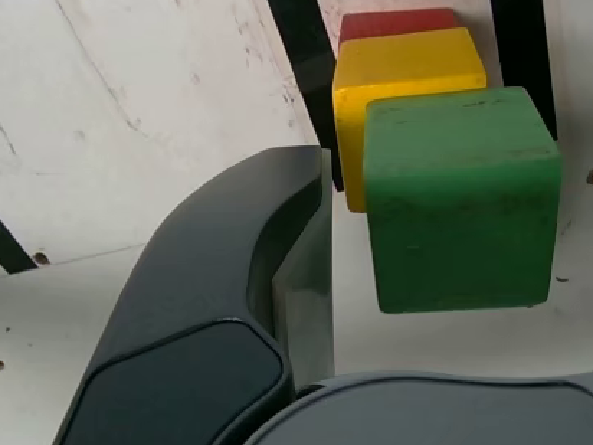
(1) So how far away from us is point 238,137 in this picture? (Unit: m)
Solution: Roughly 0.249 m.
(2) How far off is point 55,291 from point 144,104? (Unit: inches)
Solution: Best guess: 5.3 in.
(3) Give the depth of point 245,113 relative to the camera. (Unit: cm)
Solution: 24.1 cm or so.
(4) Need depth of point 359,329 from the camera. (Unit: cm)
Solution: Looks like 30.9 cm.
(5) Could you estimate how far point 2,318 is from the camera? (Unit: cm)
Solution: 33.6 cm.
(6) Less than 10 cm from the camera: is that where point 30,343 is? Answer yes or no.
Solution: No.
